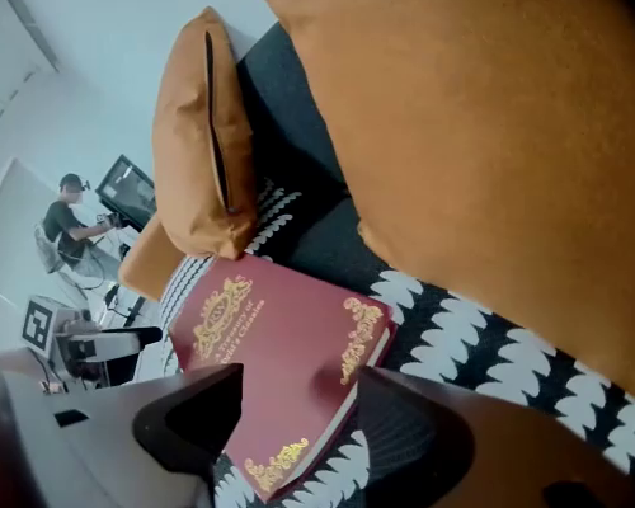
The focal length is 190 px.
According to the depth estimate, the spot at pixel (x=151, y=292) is 547 millimeters from the camera.
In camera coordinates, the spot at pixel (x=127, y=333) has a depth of 145 millimeters.
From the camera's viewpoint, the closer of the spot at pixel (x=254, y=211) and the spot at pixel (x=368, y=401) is the spot at pixel (x=368, y=401).
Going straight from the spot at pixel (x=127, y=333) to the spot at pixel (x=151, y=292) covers 561 millimeters.
